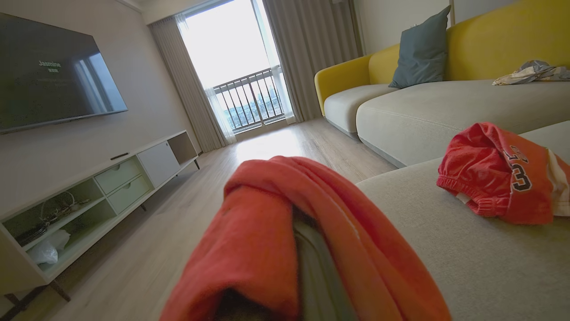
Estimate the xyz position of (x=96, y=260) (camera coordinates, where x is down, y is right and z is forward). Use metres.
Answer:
(0.615, -1.156, 1.327)

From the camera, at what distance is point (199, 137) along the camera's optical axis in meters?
3.521

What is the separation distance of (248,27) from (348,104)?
2.391 meters

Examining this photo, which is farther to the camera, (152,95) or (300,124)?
(300,124)

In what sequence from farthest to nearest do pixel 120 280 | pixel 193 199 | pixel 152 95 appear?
pixel 152 95 > pixel 193 199 > pixel 120 280

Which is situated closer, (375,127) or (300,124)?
(375,127)

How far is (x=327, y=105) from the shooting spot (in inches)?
98.44

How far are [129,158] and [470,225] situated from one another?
6.303ft

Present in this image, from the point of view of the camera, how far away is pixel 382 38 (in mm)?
2628

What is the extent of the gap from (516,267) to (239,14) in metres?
3.832

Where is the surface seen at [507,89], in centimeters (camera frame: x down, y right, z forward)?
(-24.7, 77.9, 74.1)

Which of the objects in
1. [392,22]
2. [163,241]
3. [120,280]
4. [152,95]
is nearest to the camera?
[120,280]

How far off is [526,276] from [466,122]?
587mm

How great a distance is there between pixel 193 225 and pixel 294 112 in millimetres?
2555

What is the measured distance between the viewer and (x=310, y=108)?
11.519ft

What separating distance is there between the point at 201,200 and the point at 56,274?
870 millimetres

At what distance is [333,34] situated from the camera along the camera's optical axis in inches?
126.83

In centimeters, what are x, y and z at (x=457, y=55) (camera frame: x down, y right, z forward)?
(-60.7, 99.5, 123.9)

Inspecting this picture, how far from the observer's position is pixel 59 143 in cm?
147.5

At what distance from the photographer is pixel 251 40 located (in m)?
3.314

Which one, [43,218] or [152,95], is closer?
[43,218]

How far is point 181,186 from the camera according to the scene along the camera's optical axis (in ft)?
7.243

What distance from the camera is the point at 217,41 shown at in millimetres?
3288
